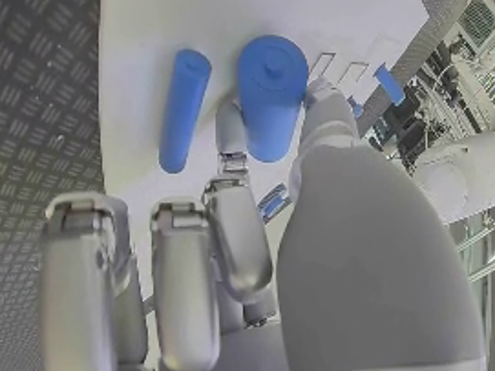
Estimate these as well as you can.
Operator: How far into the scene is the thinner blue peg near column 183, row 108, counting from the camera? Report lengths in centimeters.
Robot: 8.8 centimeters
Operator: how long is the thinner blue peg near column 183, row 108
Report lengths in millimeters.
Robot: 49 millimeters
